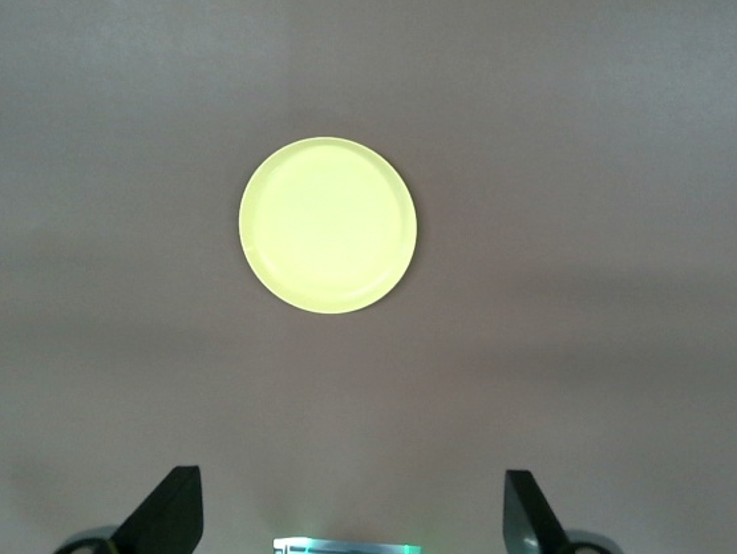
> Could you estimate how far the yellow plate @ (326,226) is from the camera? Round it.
Maybe 55 cm.
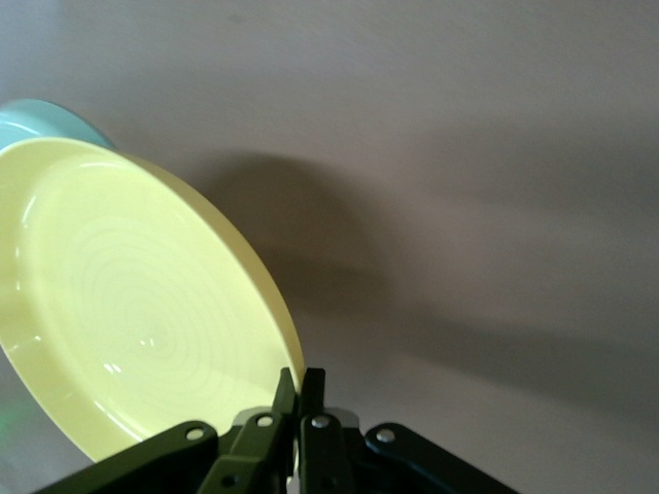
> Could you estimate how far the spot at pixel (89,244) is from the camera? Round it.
Maybe 18 cm.
